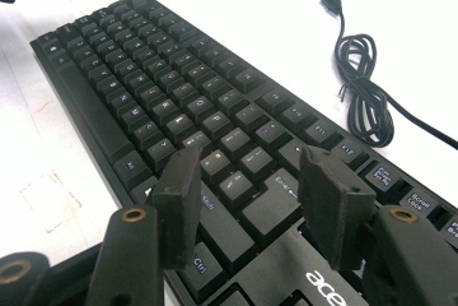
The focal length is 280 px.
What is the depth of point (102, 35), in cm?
24.8
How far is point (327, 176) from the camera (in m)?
0.079
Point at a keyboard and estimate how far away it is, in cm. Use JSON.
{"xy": [162, 93], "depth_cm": 19.3}
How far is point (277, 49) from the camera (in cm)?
24.8
